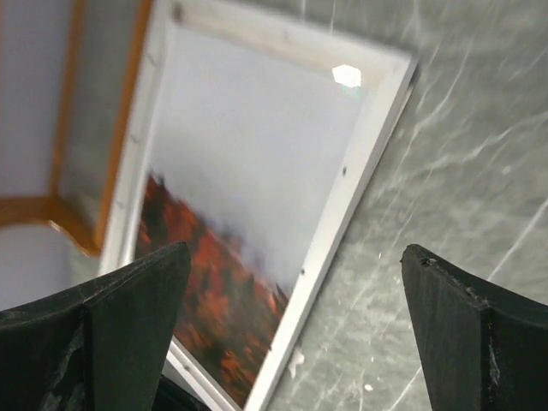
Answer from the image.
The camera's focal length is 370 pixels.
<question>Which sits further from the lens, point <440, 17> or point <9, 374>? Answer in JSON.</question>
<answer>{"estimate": "point <440, 17>"}</answer>
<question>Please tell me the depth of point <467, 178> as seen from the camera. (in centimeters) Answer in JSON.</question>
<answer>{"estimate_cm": 26.7}</answer>
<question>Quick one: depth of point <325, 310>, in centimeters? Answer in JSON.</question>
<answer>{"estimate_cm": 36.0}</answer>
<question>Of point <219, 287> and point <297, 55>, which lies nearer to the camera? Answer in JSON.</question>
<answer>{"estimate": "point <297, 55>"}</answer>
